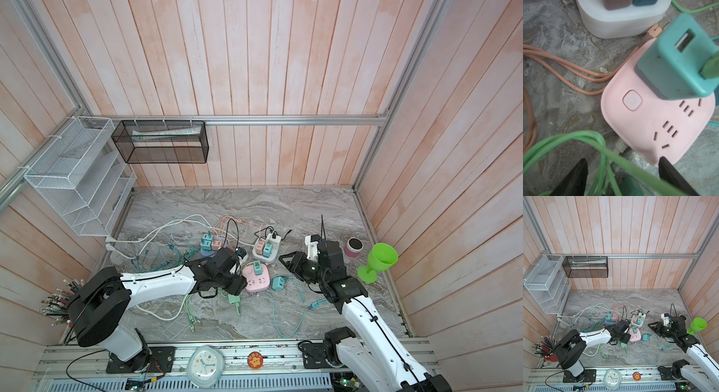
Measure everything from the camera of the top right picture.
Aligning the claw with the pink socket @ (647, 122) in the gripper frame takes 23 mm right and 25 mm up.
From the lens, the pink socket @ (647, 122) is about 101 mm away.
